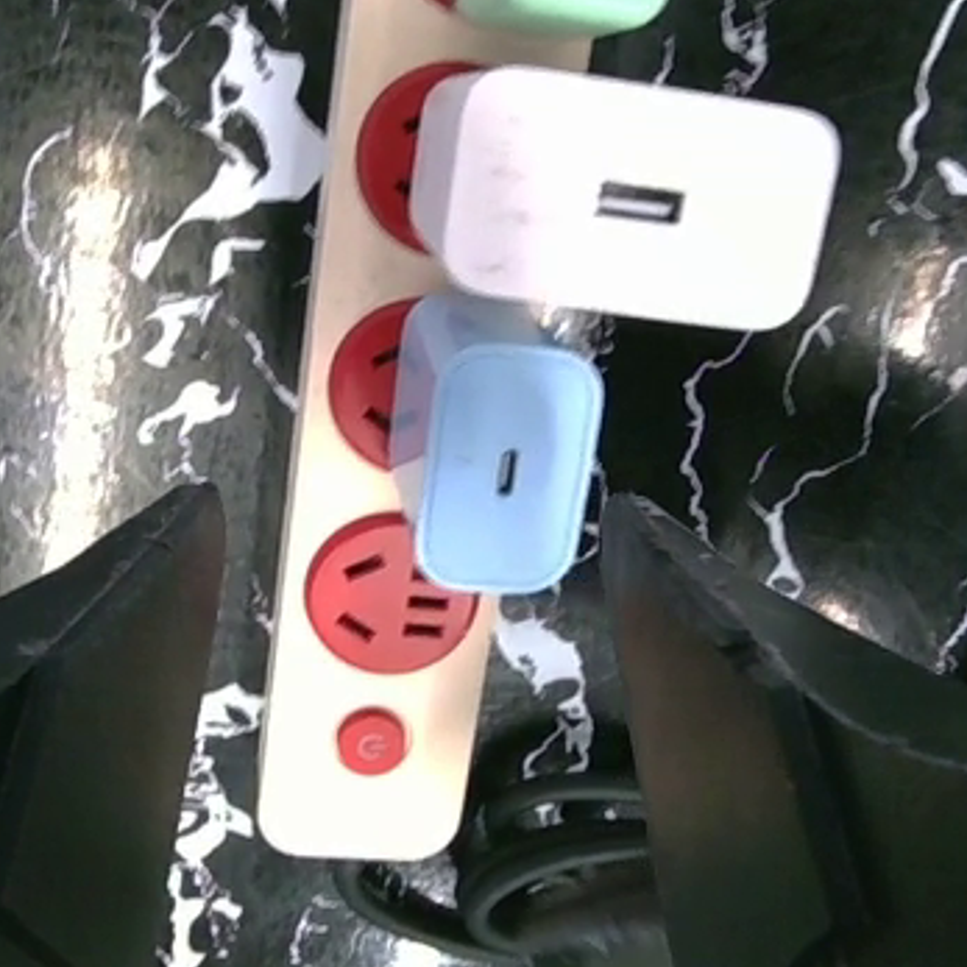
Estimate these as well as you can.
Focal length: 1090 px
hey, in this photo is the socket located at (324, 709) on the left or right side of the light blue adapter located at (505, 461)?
left
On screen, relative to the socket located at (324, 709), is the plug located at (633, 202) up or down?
up
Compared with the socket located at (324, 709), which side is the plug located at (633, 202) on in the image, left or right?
right
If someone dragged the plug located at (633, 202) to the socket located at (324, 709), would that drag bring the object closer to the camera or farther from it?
farther
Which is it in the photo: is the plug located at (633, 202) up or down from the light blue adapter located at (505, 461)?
up
